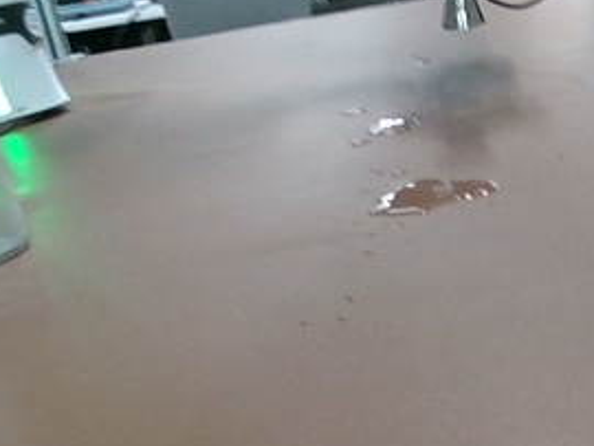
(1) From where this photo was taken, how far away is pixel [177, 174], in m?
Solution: Pixel [177, 174] appears at a camera distance of 0.802 meters.
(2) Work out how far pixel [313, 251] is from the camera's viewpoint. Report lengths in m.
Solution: In camera coordinates, pixel [313, 251] has a depth of 0.554 meters.
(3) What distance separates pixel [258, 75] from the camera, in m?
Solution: Pixel [258, 75] lies at roughly 1.239 meters from the camera.
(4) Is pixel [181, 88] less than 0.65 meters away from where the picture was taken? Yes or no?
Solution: No.
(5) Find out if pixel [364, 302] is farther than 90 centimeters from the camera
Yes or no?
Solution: No.
